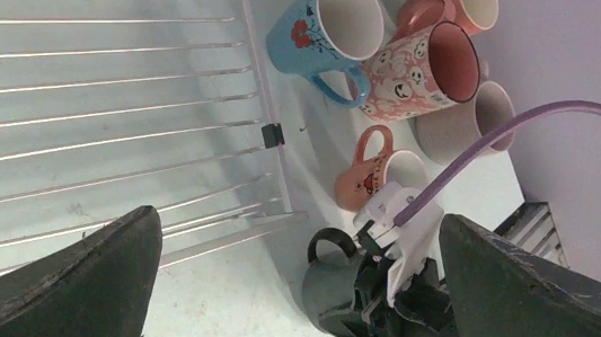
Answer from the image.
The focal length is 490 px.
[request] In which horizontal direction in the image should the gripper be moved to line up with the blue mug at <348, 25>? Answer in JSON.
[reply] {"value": "right"}
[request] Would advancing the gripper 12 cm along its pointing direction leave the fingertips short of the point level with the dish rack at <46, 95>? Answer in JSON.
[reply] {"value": true}
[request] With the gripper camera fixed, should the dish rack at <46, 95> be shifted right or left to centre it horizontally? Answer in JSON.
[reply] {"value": "right"}
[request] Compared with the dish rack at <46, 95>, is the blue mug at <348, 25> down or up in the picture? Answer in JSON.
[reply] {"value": "up"}
